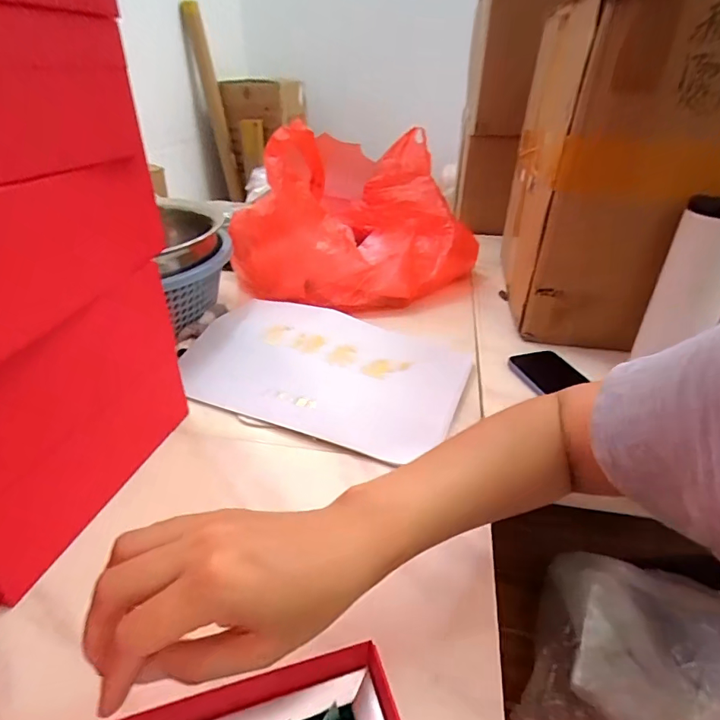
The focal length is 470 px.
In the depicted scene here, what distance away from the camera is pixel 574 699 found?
2.899ft

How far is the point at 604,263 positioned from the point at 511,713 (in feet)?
2.872

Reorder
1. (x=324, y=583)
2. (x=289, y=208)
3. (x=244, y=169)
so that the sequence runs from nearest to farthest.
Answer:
(x=324, y=583), (x=289, y=208), (x=244, y=169)

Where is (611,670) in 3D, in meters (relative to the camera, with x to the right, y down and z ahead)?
(0.505, 0.627, 0.950)

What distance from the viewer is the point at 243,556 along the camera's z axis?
20.7 centimetres

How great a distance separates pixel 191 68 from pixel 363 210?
6.408ft

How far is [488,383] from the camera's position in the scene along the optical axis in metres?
0.599

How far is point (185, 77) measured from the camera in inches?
91.61

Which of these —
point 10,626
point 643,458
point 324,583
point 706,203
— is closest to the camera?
point 324,583

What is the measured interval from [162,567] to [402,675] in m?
0.195

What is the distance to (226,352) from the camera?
23.56 inches

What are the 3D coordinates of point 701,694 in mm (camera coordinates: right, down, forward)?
(595, 585, 825)

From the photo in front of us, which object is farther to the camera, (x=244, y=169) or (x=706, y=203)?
(x=244, y=169)

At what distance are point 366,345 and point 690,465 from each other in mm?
420

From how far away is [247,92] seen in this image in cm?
231.8

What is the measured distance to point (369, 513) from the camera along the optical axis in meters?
0.247

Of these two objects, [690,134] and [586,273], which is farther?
[586,273]

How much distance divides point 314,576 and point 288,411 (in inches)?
12.49

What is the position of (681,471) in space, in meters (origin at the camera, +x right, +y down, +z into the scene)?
(0.165, 0.057, 0.244)

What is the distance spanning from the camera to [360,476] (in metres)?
0.462

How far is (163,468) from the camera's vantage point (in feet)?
1.564

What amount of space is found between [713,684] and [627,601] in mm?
178

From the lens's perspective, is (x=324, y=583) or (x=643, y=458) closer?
(x=324, y=583)
